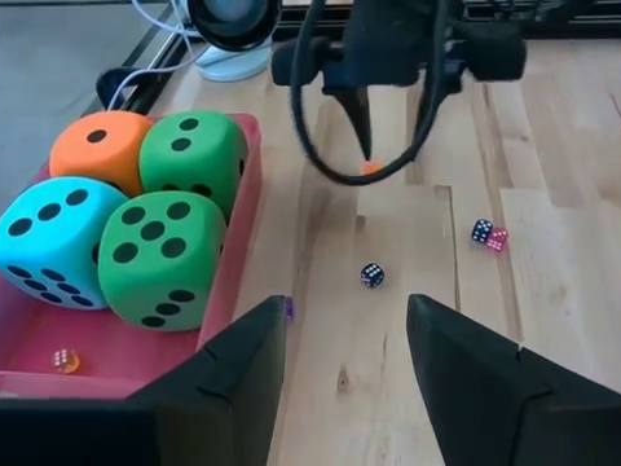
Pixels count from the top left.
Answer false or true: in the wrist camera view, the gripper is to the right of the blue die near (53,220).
True.

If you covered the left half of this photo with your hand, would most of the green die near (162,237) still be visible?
No.

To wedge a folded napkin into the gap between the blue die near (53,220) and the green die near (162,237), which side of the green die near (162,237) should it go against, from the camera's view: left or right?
Left.

